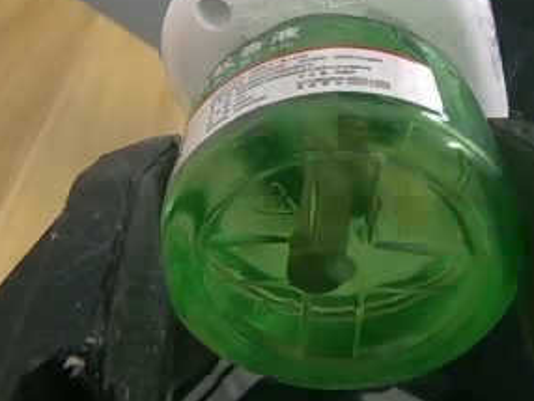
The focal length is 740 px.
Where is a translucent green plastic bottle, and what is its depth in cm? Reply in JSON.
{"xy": [342, 228], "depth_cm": 8.7}
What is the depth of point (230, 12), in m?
0.110
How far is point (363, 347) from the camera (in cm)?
9.3
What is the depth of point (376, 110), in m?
0.081
